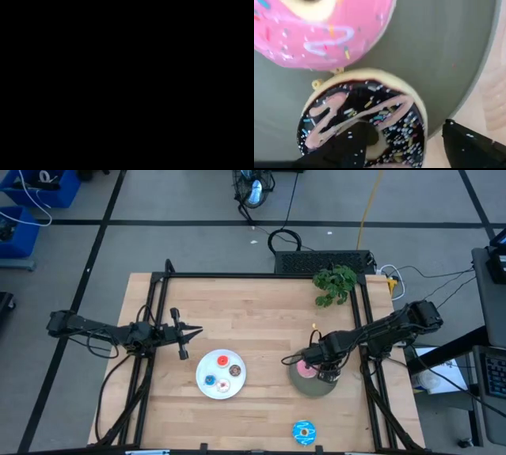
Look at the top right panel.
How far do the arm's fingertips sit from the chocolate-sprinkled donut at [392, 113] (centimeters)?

1.6cm.

